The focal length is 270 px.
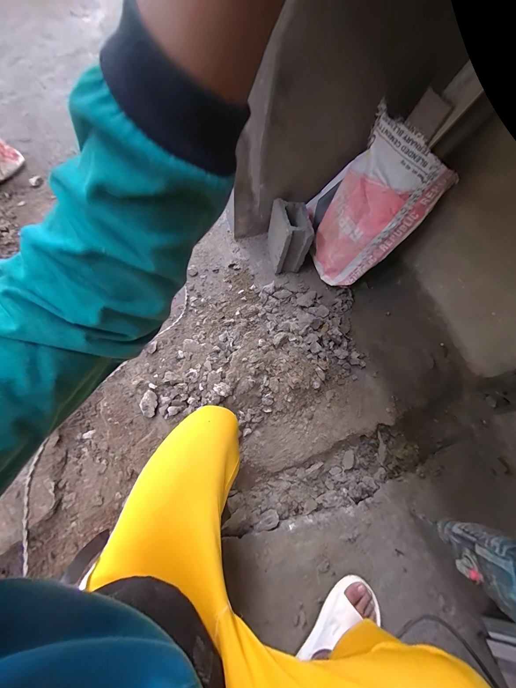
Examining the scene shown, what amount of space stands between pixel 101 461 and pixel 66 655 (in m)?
0.632

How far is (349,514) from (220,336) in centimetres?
60.7

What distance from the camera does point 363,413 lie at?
31.65 inches

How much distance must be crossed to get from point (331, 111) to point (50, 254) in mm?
854

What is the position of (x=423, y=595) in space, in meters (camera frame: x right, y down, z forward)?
(0.385, 0.584, 0.625)

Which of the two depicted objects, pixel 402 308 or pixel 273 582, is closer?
pixel 273 582

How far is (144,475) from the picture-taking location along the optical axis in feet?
1.651

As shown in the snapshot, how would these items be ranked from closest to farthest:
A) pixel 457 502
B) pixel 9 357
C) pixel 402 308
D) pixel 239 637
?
pixel 9 357 < pixel 239 637 < pixel 457 502 < pixel 402 308

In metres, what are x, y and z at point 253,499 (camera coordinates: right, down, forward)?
(-0.012, 0.417, 0.722)

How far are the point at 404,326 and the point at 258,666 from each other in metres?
0.914

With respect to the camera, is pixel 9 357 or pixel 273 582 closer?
pixel 9 357

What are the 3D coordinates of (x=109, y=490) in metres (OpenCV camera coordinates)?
(-0.402, 0.396, 0.729)

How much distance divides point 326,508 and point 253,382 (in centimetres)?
38.9

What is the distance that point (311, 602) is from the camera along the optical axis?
24.07 inches

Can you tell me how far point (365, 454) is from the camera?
786 mm

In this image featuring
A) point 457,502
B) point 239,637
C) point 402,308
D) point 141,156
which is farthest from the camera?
point 402,308

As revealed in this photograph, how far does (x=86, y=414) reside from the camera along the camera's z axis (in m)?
0.806

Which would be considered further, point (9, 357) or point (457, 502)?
point (457, 502)

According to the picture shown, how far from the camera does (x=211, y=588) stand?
0.390 m

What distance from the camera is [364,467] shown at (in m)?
0.771

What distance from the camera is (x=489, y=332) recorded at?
2.450 feet

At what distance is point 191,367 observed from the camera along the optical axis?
77.2 cm

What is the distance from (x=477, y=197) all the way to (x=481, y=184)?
3.3cm
